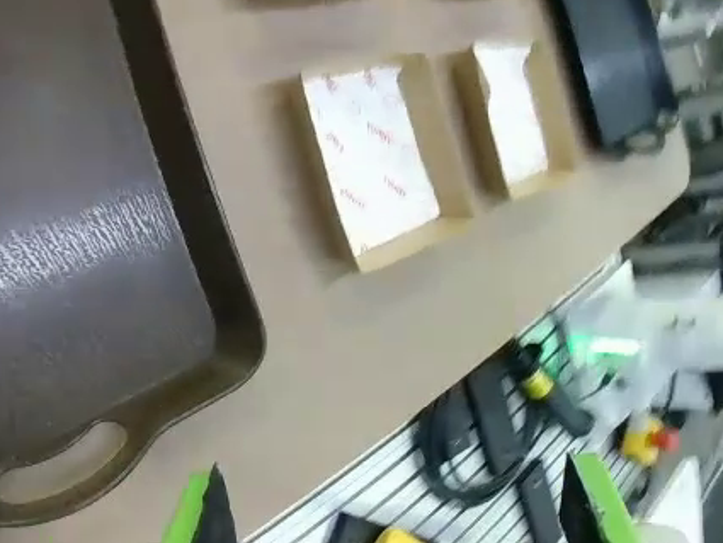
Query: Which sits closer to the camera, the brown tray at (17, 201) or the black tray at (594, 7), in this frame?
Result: That's the brown tray.
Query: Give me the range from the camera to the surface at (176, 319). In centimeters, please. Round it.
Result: Close to 36 cm.
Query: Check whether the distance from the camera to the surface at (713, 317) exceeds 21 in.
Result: yes
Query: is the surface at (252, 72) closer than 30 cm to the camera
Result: no
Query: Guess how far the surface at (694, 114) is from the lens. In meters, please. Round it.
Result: Somewhere near 2.11 m.
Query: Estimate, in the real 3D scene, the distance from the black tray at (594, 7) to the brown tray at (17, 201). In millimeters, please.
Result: It comes to 708 mm.
